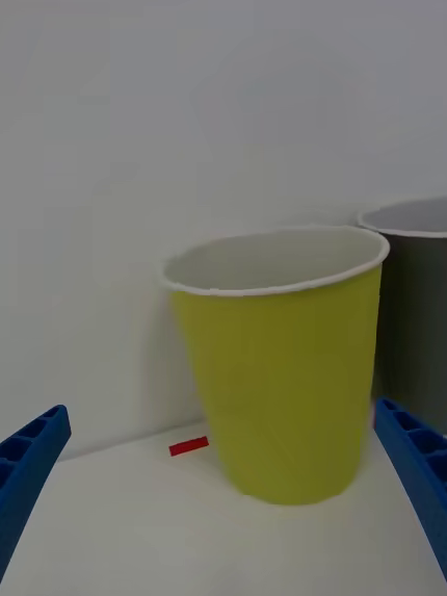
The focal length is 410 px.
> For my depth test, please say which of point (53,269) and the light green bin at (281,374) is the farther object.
point (53,269)
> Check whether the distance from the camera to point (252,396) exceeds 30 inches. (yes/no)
no
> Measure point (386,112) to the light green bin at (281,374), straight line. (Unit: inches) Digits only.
13.6
